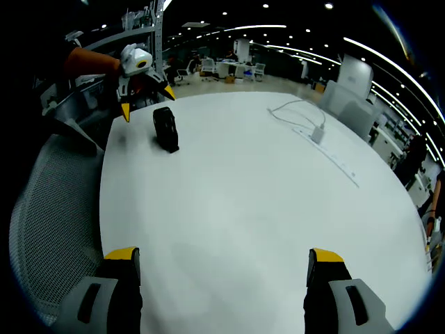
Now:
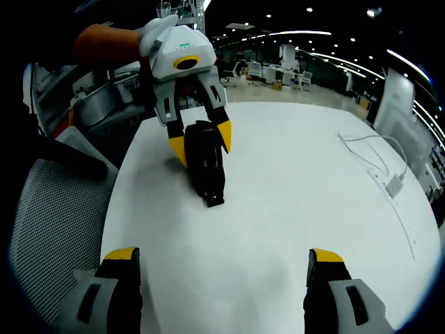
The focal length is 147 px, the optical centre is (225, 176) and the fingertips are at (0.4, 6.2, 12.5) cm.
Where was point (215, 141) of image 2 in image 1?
[171, 116]
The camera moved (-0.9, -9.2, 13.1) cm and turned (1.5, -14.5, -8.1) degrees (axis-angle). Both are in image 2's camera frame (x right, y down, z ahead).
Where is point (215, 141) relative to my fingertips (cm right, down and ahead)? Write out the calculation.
Same point in image 1: (171, 116)
Lens distortion: too large to triangulate
Estimated depth ≈ 17.6 cm
Right of the camera = (x − centre x) × depth / focal length = (215 − 225) × 17.6 / 147 = -1.2 cm
Down from the camera = (y − centre y) × depth / focal length = (141 − 176) × 17.6 / 147 = -4.2 cm
From the fingertips = (right, down, depth) − fingertips = (-1.2, -4.2, 17.6) − (0.4, 6.2, 12.5) = (-1.6, -10.4, 5.1) cm
Would closing now pinch that exact spot? no
